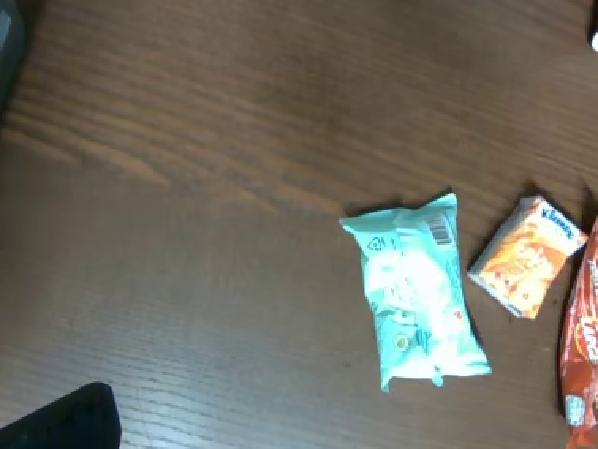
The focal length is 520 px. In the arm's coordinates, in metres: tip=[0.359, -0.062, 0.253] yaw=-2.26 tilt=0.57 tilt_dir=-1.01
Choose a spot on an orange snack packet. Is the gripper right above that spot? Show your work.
Orange snack packet: at (537, 239)
Going straight down, the gripper lands at: (282, 312)
Error right in the picture: about 0.169 m
Error up in the picture: about 0.051 m
Picture right, in the arm's axes = (cos(yaw), sin(yaw)) = (cos(-2.26), sin(-2.26)) = (-0.636, -0.772)
Picture up, in the arm's axes = (-sin(yaw), cos(yaw)) = (0.772, -0.636)
Move = error right * picture right + error up * picture up = 0.169 * (-0.636, -0.772) + 0.051 * (0.772, -0.636) = (-0.068, -0.163) m
New position = tip + move = (0.359, -0.062) + (-0.068, -0.163) = (0.291, -0.225) m
Length of the move = sqrt((-0.068)^2 + (-0.163)^2) = 0.177 m
Lined up (within 0.02 m)? 0.177 >= 0.02, so no
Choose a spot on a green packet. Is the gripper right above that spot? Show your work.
Green packet: at (407, 237)
Going straight down, the gripper lands at: (282, 312)
Error right in the picture: about 0.079 m
Error up in the picture: about 0.051 m
Picture right, in the arm's axes = (cos(yaw), sin(yaw)) = (cos(-2.26), sin(-2.26)) = (-0.636, -0.772)
Picture up, in the arm's axes = (-sin(yaw), cos(yaw)) = (0.772, -0.636)
Move = error right * picture right + error up * picture up = 0.079 * (-0.636, -0.772) + 0.051 * (0.772, -0.636) = (-0.011, -0.093) m
New position = tip + move = (0.359, -0.062) + (-0.011, -0.093) = (0.348, -0.155) m
Length of the move = sqrt((-0.011)^2 + (-0.093)^2) = 0.094 m
Lined up (within 0.02 m)? 0.094 >= 0.02, so no
